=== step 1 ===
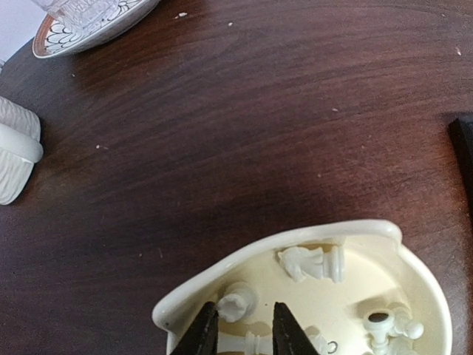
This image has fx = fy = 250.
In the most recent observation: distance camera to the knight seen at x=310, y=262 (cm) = 10.6
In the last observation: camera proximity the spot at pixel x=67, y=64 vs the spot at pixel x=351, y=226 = spot at pixel x=351, y=226
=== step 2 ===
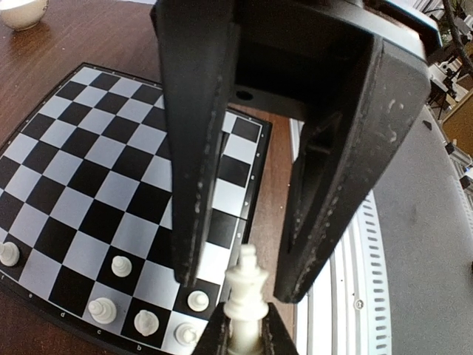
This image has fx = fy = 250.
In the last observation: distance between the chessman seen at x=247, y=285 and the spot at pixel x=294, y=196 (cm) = 3.8
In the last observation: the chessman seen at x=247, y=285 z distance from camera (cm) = 6.7
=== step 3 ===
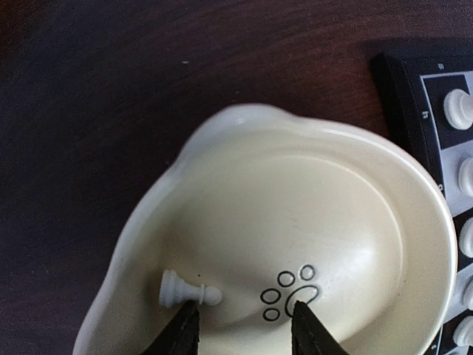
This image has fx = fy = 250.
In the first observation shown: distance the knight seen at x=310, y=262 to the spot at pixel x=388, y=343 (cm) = 6.2
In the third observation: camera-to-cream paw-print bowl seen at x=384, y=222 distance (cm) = 9.0
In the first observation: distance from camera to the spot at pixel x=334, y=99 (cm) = 14.4
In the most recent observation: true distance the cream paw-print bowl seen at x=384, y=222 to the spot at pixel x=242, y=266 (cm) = 6.0
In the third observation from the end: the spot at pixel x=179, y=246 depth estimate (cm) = 13.7
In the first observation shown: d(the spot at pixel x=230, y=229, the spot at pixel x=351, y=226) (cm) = 7.5
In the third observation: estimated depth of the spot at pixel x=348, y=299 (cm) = 9.5
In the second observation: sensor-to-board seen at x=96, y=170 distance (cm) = 20.1
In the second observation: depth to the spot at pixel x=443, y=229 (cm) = 34.7
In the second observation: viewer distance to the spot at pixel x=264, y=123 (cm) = 30.1
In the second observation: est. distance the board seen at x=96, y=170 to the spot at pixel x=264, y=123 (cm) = 19.9
